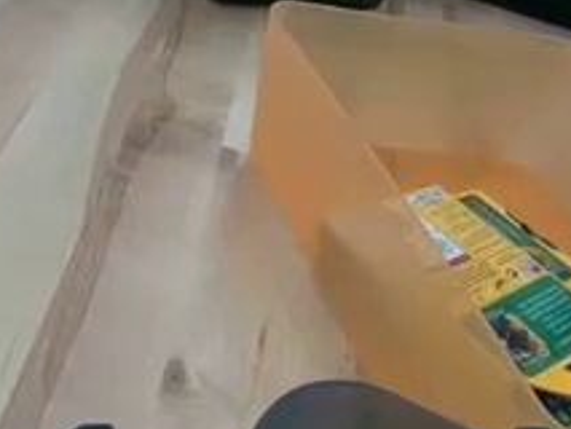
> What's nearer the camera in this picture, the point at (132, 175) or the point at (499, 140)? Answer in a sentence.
Depth-wise, of the point at (132, 175) and the point at (499, 140), the nearer is the point at (132, 175).
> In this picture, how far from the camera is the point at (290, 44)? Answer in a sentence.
In this image, the depth of the point at (290, 44) is roughly 0.366 meters.
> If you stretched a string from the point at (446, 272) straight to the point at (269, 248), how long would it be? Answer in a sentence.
The point at (446, 272) and the point at (269, 248) are 0.108 meters apart.
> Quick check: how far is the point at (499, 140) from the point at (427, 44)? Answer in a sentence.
Between the point at (499, 140) and the point at (427, 44), the distance is 0.079 meters.
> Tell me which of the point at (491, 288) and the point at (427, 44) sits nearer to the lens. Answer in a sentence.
Between the point at (491, 288) and the point at (427, 44), the one more in the foreground is the point at (491, 288).
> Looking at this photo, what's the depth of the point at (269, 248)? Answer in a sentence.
The picture puts the point at (269, 248) at a depth of 0.360 meters.
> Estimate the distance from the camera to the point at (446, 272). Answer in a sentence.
The camera sees the point at (446, 272) at a depth of 0.268 meters.
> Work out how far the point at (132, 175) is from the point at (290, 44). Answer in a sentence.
Measured in 3D, the distance from the point at (132, 175) to the point at (290, 44) is 0.086 meters.
